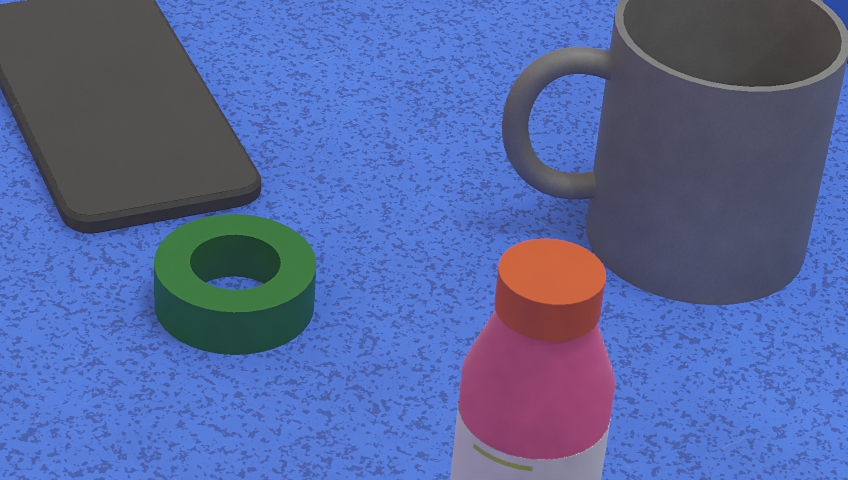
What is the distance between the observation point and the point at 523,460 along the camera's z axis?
618 millimetres

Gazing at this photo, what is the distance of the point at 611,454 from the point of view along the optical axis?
73.2cm

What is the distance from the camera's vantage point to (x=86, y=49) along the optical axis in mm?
898

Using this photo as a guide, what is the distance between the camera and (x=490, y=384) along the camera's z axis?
613 millimetres

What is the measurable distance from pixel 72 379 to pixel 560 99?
26.2 cm

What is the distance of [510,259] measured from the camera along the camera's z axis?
0.61 meters

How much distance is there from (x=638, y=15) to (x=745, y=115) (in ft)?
0.24

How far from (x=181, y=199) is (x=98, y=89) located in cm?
8.2

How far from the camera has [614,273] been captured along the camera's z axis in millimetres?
813

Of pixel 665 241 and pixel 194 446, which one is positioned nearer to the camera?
pixel 194 446

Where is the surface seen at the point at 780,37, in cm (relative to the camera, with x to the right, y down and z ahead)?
(13.3, -7.6, 81.8)

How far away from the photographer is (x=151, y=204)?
81.4cm

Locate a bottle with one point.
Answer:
(538, 372)

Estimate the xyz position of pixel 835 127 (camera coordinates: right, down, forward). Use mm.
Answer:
(170, -47, 904)

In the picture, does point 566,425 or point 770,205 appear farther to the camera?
point 770,205

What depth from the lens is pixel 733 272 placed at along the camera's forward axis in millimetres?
794

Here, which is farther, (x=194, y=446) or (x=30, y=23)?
(x=30, y=23)

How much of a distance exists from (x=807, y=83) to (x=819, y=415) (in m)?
0.12
